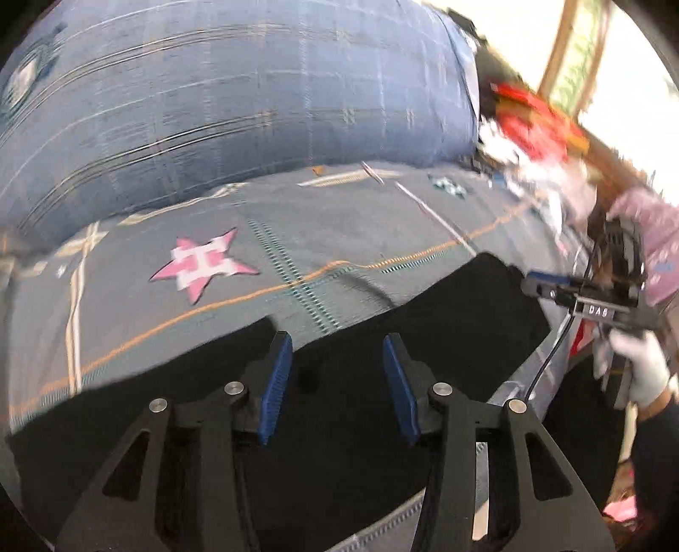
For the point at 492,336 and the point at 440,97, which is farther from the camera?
point at 440,97

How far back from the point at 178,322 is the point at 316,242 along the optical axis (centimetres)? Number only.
9.1

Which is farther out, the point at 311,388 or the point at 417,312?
point at 417,312

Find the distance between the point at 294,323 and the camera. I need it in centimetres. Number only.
20.6

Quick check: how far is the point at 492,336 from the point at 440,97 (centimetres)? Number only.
55.3

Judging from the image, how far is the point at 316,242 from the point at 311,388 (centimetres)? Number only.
15.6

